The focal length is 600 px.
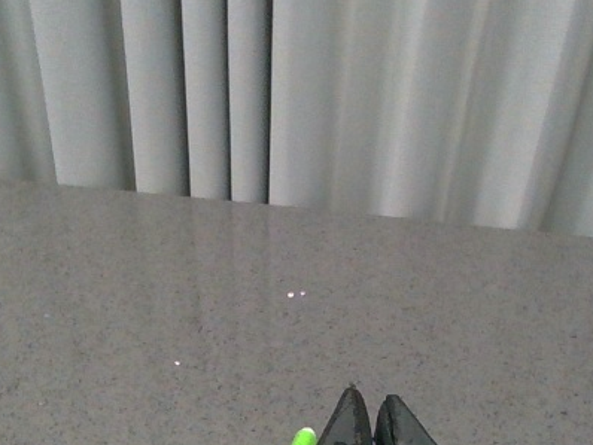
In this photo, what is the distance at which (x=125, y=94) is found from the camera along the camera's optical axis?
737 mm

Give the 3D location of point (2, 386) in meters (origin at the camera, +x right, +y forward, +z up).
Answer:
(-0.220, 0.440, -0.123)

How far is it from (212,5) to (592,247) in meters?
0.500

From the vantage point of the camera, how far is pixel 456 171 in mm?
720

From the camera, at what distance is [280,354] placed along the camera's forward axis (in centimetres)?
48.3

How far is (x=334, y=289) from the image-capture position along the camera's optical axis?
575mm

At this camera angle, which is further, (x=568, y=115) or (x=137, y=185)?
(x=137, y=185)

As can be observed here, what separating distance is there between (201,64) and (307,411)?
1.355 feet

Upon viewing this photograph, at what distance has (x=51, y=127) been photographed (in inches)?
28.66

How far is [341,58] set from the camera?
0.670 m

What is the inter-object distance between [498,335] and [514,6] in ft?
1.124

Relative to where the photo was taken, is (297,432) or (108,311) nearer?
(297,432)

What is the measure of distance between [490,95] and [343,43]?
17.3cm

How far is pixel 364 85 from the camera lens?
0.678 meters

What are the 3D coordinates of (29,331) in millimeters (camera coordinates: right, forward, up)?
(-226, 501, -92)

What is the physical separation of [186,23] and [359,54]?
0.187 metres

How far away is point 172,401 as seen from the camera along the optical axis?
16.97 inches

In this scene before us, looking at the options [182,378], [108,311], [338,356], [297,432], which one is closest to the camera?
[297,432]

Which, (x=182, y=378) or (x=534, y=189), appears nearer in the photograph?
(x=182, y=378)

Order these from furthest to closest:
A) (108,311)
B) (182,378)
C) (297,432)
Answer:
(108,311) → (182,378) → (297,432)

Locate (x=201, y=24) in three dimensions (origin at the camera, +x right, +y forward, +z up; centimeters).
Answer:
(-10.0, 65.4, 20.8)

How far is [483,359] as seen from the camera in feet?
1.586

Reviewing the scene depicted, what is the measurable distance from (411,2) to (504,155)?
198 millimetres
